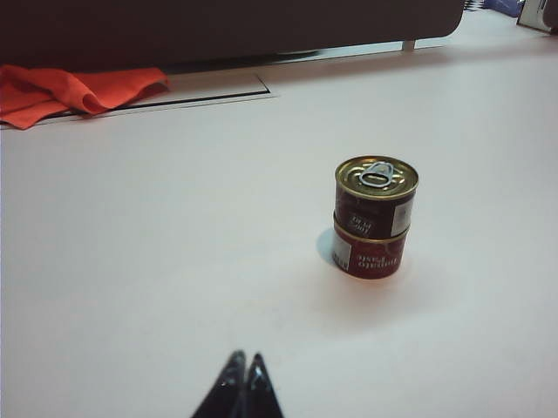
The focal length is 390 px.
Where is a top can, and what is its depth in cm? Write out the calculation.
Position in the image: (375, 178)
Edges: (336, 178), (418, 178)
Apparent size = 418 - 336 = 82 px
Real size ≈ 5.3 cm
Depth = focal length × real size / apparent size = 390 × 5.3 / 82 = 25.2 cm
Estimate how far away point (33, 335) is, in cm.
24.9
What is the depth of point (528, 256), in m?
0.302
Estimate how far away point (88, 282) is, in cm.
28.6
